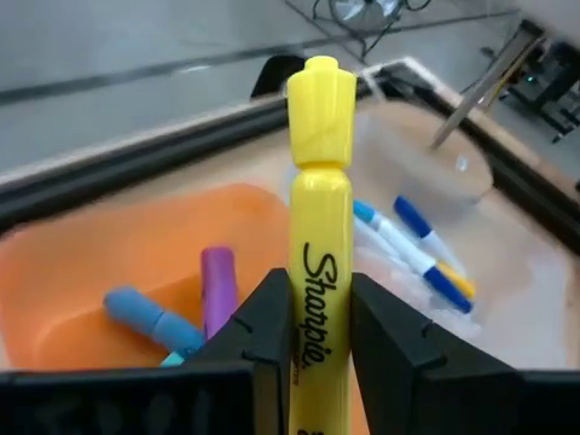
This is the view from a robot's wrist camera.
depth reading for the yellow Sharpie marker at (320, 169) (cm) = 9.4
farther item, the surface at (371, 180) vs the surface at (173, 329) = surface at (371, 180)
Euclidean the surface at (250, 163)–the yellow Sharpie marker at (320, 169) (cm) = 22.6
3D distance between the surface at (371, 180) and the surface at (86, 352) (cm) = 25.6
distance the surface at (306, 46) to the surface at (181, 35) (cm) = 83.2
